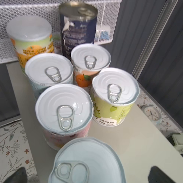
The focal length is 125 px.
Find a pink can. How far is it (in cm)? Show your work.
Location: (63, 113)
Edges: (41, 125), (91, 100)
Size in pixels = √((91 - 41)² + (125 - 100)²) = 56 px
Physical size ≈ 7.2 cm
Distance = focal length · physical size / size in pixels = 125 · 7.2 / 56 = 16.1 cm
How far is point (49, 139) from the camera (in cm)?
16.6
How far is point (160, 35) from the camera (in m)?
0.666
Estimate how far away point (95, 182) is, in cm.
12.0
